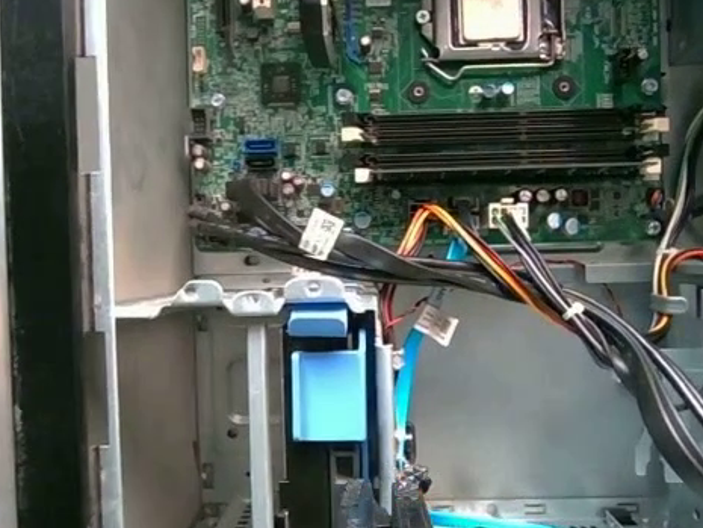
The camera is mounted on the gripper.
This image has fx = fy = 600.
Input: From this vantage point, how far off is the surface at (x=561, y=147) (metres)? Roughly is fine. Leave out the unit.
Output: 0.30
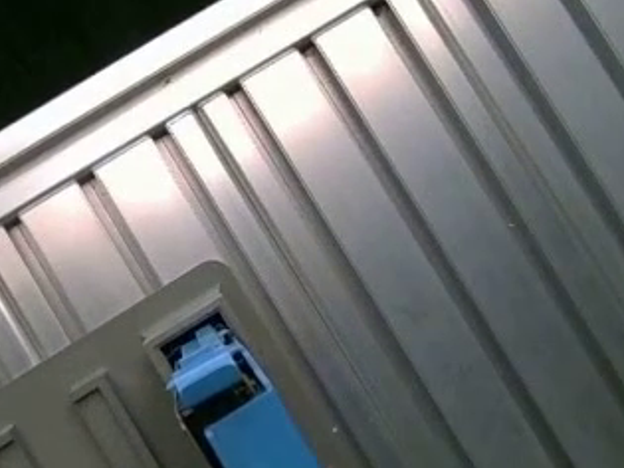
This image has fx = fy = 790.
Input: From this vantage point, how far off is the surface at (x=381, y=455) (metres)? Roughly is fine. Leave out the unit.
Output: 0.37
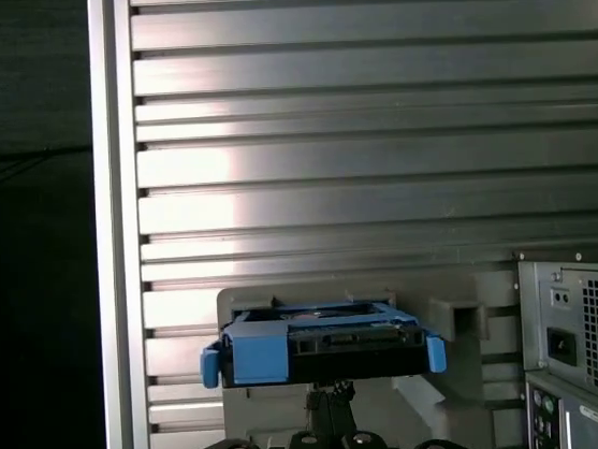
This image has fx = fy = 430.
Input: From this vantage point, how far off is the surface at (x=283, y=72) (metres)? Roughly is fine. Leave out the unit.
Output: 0.37
